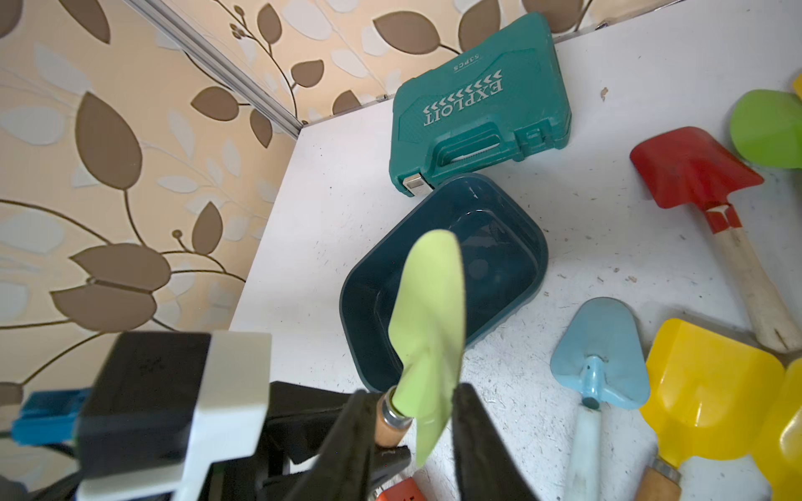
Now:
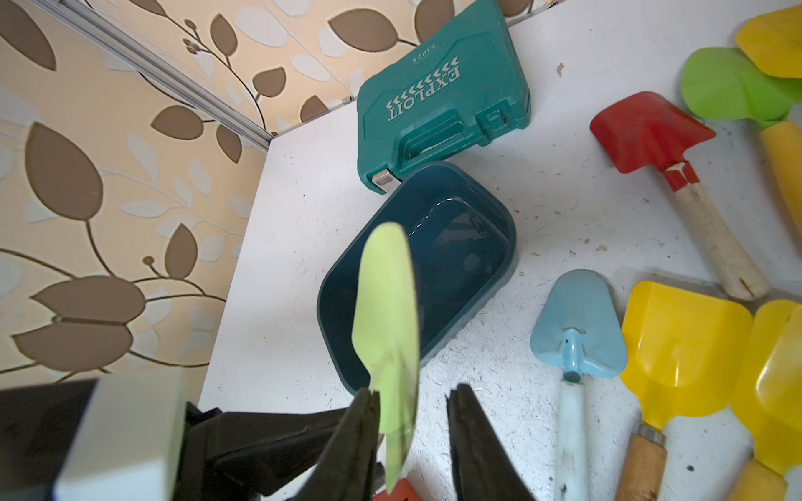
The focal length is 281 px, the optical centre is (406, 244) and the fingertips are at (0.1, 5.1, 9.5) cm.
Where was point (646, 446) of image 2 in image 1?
[660, 481]
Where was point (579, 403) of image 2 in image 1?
[596, 430]
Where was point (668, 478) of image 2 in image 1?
out of view
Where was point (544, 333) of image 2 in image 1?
[565, 356]
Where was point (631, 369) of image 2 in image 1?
[651, 403]
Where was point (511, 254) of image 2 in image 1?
[542, 276]
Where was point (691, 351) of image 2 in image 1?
[716, 394]
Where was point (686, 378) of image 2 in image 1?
[708, 419]
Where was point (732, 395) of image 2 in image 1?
[755, 444]
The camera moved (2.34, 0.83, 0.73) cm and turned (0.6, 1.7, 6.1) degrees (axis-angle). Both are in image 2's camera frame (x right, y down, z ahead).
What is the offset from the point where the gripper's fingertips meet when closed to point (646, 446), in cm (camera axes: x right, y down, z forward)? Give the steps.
In image 1: (660, 481)
Lens distortion: small
Without the rotation = (660, 481) rotated by (-0.6, -1.7, -6.1) degrees = (670, 452)
Disparity in x = 670 − 646 = 24 px
Pixels from centre = 670 − 406 = 264 px
Depth = (focal length × move right − pixels from centre × move ahead) / disparity = (281 × 2.34 − 264 × 0.73) / 24 = (657.54 − 192.72) / 24 = 464.82 / 24 = 19.4 cm
Right of the camera ≈ 16.5 cm
Down from the camera ≈ 13.0 cm
From the fingertips = (right, down, depth) − fingertips = (16.5, 13.0, 19.4) − (0.1, 5.1, 9.5) = (16.4, 7.9, 9.9) cm
Between the fingers? no
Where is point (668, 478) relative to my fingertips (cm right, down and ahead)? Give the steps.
In image 1: out of view, so can't triangulate
Estimated depth ≈ 20.7 cm
Right of the camera ≈ 19.3 cm
Down from the camera ≈ 16.2 cm
From the fingertips = (right, down, depth) − fingertips = (19.3, 16.2, 20.7) − (0.1, 5.1, 9.5) = (19.2, 11.1, 11.2) cm
Between the fingers? no
